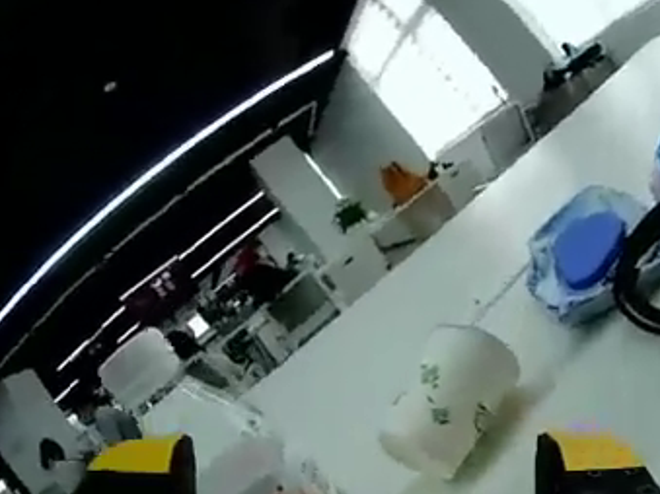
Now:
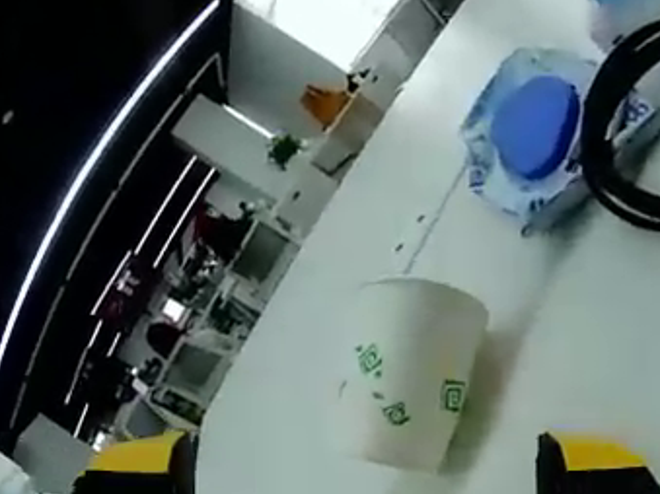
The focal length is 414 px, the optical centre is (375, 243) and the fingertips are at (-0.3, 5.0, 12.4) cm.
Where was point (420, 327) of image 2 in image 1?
[476, 362]
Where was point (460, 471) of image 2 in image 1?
[466, 483]
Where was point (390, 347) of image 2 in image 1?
[449, 369]
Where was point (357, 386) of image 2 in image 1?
[414, 393]
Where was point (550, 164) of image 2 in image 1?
[591, 279]
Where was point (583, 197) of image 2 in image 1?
[608, 306]
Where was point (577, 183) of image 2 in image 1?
[606, 294]
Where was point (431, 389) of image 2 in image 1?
[470, 407]
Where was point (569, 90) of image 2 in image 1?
[620, 226]
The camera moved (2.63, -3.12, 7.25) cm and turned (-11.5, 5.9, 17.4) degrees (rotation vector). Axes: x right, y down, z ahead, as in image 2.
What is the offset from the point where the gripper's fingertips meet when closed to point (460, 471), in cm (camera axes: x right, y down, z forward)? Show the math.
Match in image 1: (466, 483)
Lens distortion: noticeable, but triangulation still works here
With the camera's turn undone = (466, 483) rotated by (11.5, -5.9, -17.4) degrees = (466, 352)
Disparity in y = 352 - 471 = -119 px
Pixels from centre = 352 - 243 = 109 px
Depth = (focal length * move down - pixels from centre * move ahead) / disparity = (414 * (-3.12) - 109 * 7.25) / (-119) = (-1291.68 - 790.25) / (-119) = -2081.93 / (-119) = 17.5 cm
Right of the camera ≈ 4.1 cm
Down from the camera ≈ 11.0 cm
From the fingertips = (right, down, depth) - fingertips = (4.1, 11.0, 17.5) - (-0.3, 5.0, 12.4) = (4.4, 6.0, 5.1) cm
If I closed now, would that point be between the fingertips? no
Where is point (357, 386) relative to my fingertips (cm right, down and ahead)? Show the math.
Match in image 1: (414, 393)
Lens distortion: small
With the camera's turn undone = (414, 393) rotated by (11.5, -5.9, -17.4) degrees = (399, 294)
Disparity in y = 294 - 386 = -92 px
Pixels from centre = 294 - 243 = 51 px
Depth = (focal length * move down - pixels from centre * move ahead) / disparity = (414 * (-3.12) - 51 * 7.25) / (-92) = (-1291.68 - 369.75) / (-92) = -1661.43 / (-92) = 18.1 cm
Right of the camera ≈ -0.8 cm
Down from the camera ≈ 6.5 cm
From the fingertips = (right, down, depth) - fingertips = (-0.8, 6.5, 18.1) - (-0.3, 5.0, 12.4) = (-0.5, 1.5, 5.7) cm
If I closed now, would that point be between the fingertips? no
